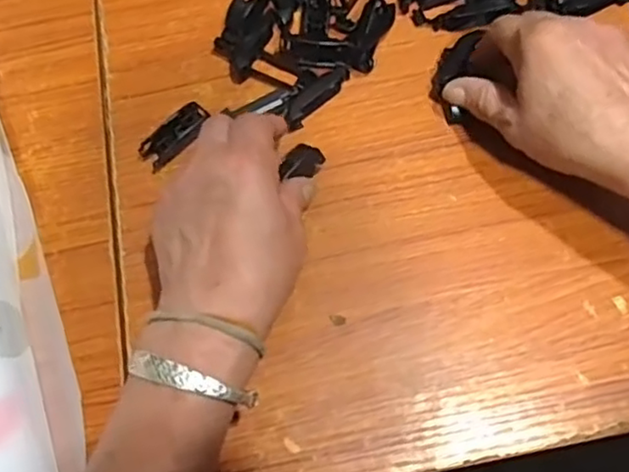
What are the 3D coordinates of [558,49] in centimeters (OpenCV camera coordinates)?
(12.7, -9.8, 33.7)

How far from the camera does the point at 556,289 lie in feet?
1.240

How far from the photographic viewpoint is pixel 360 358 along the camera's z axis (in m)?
0.368

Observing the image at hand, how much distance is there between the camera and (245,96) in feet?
1.400

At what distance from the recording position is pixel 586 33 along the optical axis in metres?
0.343

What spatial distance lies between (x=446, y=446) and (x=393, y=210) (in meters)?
0.135

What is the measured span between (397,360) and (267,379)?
0.073 meters

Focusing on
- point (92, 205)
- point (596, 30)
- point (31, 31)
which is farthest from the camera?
point (31, 31)

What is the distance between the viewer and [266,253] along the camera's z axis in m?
0.311

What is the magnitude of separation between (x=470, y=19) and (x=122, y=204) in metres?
0.264

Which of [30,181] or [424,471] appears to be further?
[30,181]

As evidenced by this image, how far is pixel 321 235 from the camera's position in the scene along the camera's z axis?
0.388 m

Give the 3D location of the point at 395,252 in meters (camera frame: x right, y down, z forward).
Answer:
(0.047, 0.009, 0.386)

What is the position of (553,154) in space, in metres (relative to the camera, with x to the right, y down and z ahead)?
(0.125, -0.043, 0.342)

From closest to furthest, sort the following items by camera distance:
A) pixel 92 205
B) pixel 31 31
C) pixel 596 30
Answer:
pixel 596 30 → pixel 92 205 → pixel 31 31

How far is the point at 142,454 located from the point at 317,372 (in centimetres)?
11.7

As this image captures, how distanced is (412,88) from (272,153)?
142mm

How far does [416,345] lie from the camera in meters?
0.369

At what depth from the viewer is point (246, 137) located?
1.083 ft

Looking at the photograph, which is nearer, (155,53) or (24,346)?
(24,346)

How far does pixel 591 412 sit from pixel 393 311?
0.371 feet

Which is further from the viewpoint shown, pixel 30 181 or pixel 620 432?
pixel 30 181

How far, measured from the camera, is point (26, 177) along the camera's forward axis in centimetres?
40.4
